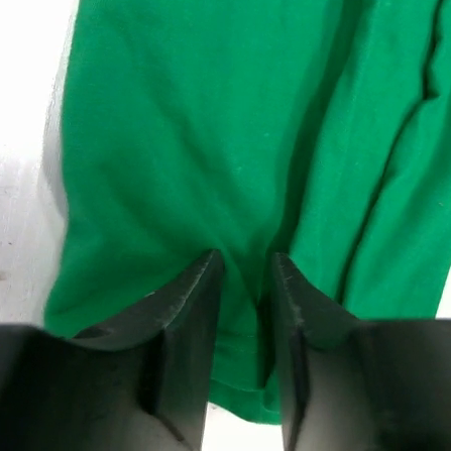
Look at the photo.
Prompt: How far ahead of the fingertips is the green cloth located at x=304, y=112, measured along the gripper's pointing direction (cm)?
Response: 6.2 cm

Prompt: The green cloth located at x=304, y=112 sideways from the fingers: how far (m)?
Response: right 0.024 m

